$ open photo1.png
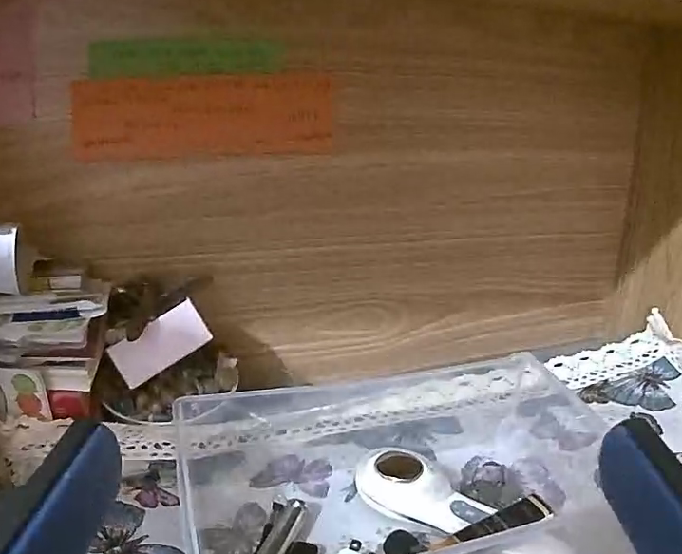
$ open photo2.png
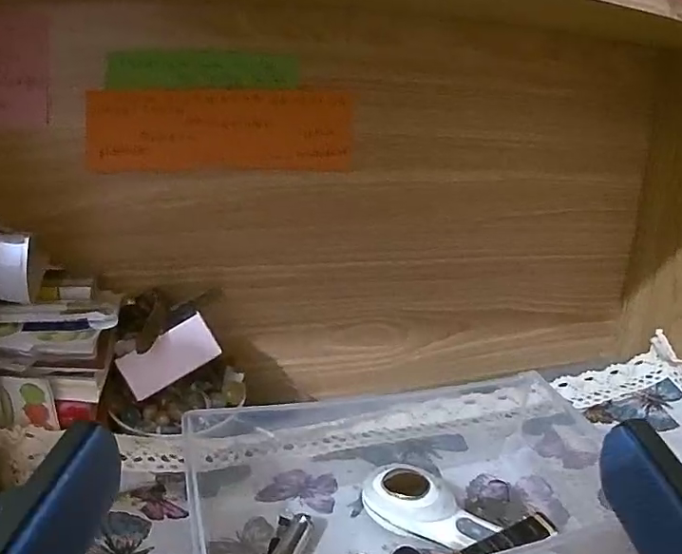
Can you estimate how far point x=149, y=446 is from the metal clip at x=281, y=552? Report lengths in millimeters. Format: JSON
{"value_mm": 120}
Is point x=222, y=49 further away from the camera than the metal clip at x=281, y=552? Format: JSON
{"value": true}
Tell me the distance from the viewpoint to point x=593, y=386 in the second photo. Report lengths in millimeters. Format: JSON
{"value_mm": 511}
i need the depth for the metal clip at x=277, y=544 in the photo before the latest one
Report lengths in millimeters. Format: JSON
{"value_mm": 319}
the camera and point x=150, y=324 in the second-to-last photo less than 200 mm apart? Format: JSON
{"value": false}
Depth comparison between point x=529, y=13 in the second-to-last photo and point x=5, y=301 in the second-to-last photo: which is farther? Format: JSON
{"value": "point x=529, y=13 in the second-to-last photo"}
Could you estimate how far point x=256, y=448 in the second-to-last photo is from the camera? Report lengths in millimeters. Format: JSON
{"value_mm": 417}
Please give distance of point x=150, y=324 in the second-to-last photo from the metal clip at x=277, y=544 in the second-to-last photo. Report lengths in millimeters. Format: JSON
{"value_mm": 172}
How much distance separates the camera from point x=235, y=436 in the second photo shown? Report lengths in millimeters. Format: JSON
{"value_mm": 378}
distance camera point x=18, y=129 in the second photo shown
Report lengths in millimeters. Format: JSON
{"value_mm": 379}
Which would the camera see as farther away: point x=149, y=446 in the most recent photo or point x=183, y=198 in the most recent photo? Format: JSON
{"value": "point x=183, y=198 in the most recent photo"}
